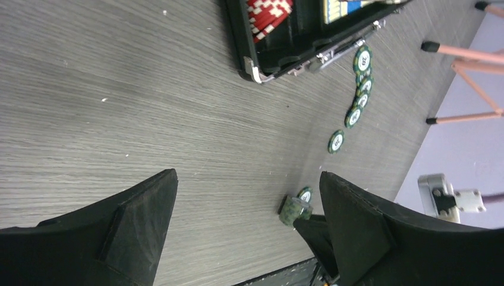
1. Q: lateral offset of the green chip at (336, 140) from the end effector's fingertips. In centimeters, please.
13 centimetres right
2. Q: lateral offset of the green-rimmed round poker chip at (362, 58) from the end effector's fingertips. In centimeters, please.
16 centimetres right
3. How deep is the green-rimmed round poker chip at (362, 58) relative to the fingertips, in the gripper's pointing direction? In centimeters, please.
Approximately 24 centimetres
